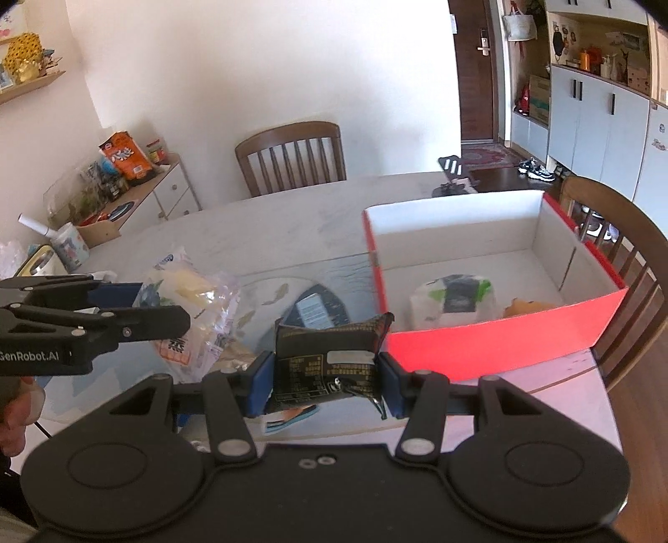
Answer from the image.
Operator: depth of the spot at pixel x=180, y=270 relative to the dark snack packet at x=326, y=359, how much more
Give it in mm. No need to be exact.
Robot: 53 millimeters
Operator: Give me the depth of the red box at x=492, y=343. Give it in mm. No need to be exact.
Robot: 253 millimeters
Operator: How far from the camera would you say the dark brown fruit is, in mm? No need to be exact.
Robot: No dark brown fruit in view
